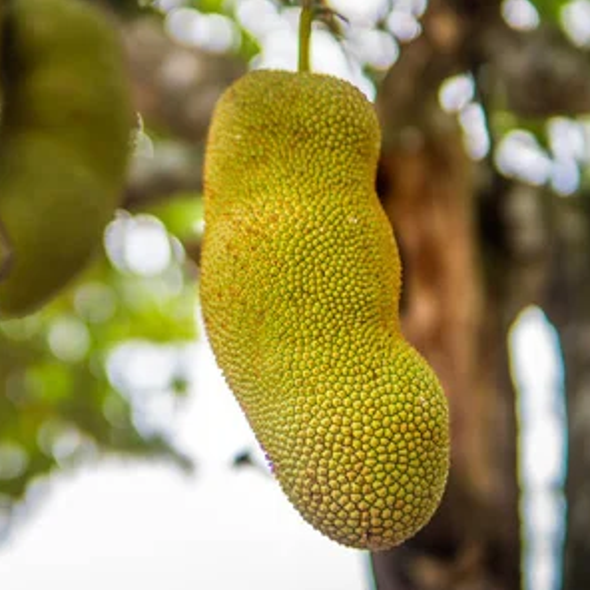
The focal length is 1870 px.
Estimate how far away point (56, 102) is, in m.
1.914
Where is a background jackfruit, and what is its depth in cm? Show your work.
Position in the image: (46, 150)
Opposite edges: (10, 313), (82, 2)
Size in the image = sqrt((82 - 10)^2 + (313 - 2)^2) = 319 px
Real size ≈ 32.2 cm
Depth = focal length * real size / size in the image = 1870 * 32.2 / 319 = 188.8 cm
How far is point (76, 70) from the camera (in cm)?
194.2
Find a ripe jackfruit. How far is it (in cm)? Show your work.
Position in the image: (319, 309)
Opposite edges: (260, 74), (375, 549)
Size in the image = sqrt((375 - 260)^2 + (549 - 74)^2) = 489 px
Real size ≈ 34.7 cm
Depth = focal length * real size / size in the image = 1870 * 34.7 / 489 = 132.7 cm
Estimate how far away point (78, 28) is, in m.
1.994
